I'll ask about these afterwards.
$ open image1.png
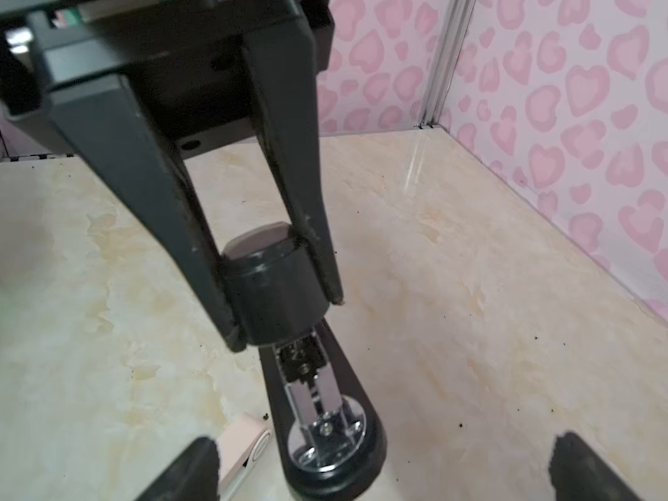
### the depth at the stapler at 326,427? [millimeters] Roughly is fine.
around 133 mm

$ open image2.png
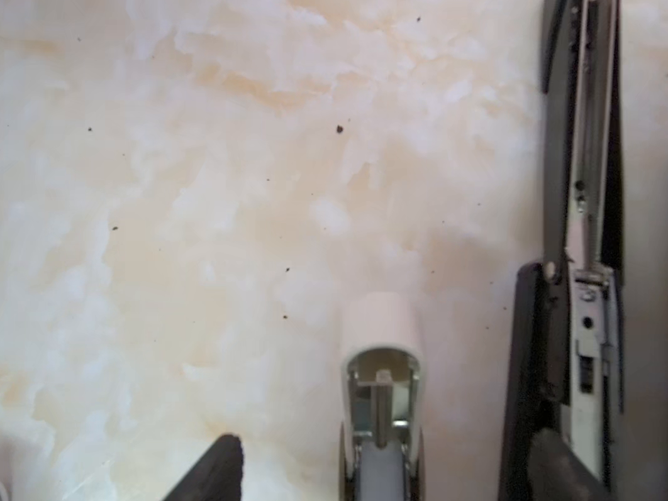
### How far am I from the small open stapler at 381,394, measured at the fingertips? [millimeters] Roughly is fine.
around 18 mm

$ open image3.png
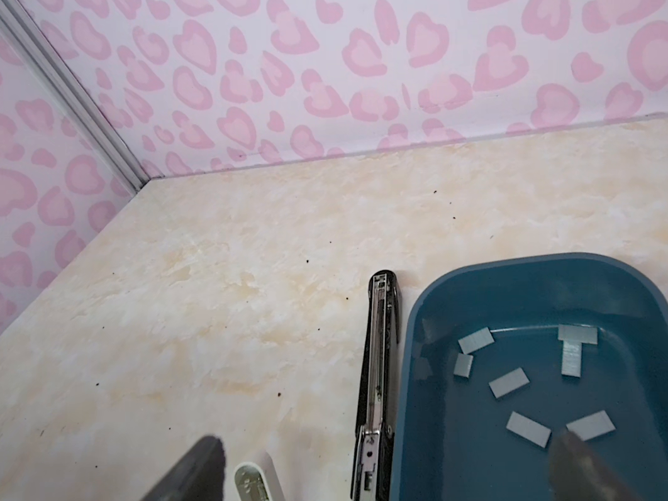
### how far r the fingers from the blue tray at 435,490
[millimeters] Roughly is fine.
around 214 mm

